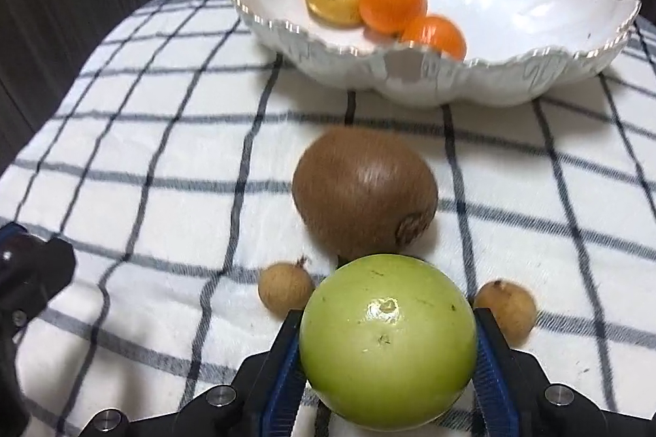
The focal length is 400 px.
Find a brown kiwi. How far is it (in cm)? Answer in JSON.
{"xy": [363, 191], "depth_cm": 15.1}
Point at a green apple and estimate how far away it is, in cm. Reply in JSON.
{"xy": [388, 342], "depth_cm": 8.4}
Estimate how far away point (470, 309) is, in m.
0.10
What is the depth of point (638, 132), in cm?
23.4
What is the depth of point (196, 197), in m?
0.20
